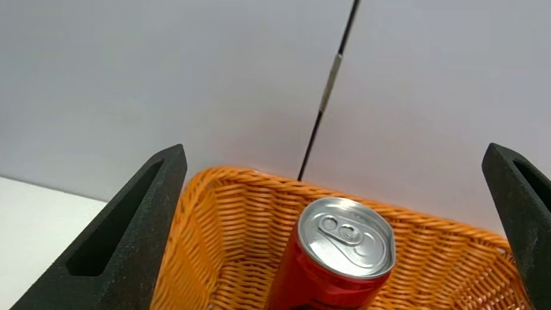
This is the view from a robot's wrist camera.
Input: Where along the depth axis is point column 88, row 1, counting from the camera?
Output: 27.0 centimeters
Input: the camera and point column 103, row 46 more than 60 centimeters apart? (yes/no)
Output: no
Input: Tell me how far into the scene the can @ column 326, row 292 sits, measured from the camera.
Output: 18.9 centimeters
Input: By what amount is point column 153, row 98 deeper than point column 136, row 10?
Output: 4.1 centimeters
